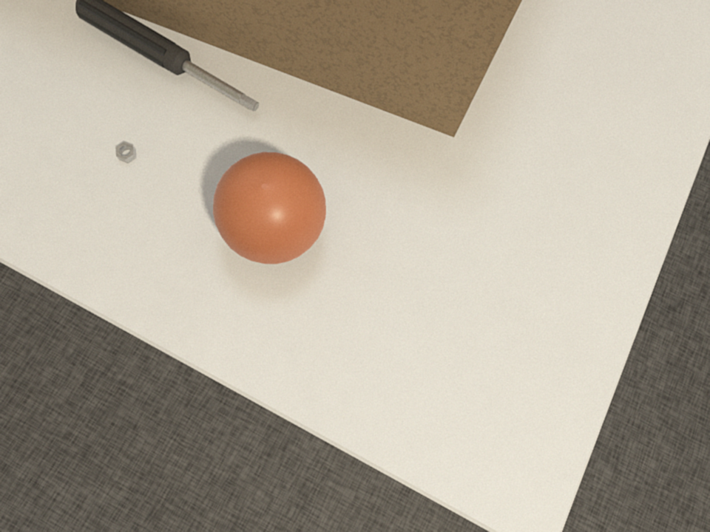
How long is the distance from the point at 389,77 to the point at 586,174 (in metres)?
0.132

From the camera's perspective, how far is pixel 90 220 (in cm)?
29.2

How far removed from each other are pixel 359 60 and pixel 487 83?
0.300 ft

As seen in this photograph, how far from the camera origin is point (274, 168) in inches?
9.74

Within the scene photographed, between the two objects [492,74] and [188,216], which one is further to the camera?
[492,74]

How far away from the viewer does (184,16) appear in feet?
1.007

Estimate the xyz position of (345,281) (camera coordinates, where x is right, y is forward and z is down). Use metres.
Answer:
(-0.005, 0.292, 0.008)

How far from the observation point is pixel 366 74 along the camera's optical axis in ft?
0.961

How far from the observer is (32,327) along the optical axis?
1144 mm

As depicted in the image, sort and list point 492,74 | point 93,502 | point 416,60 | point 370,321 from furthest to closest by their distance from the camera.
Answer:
point 93,502 > point 492,74 > point 370,321 > point 416,60

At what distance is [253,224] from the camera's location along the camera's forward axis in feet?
0.800

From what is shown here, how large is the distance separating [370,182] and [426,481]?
0.539 ft

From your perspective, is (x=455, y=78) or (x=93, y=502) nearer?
(x=455, y=78)

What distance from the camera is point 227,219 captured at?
24.8cm

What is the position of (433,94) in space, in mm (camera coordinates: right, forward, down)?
(42, 288, -93)

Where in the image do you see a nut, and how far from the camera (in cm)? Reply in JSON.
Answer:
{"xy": [124, 148], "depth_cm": 30.1}

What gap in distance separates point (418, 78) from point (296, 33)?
0.228 feet

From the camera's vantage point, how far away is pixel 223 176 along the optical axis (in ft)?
0.839
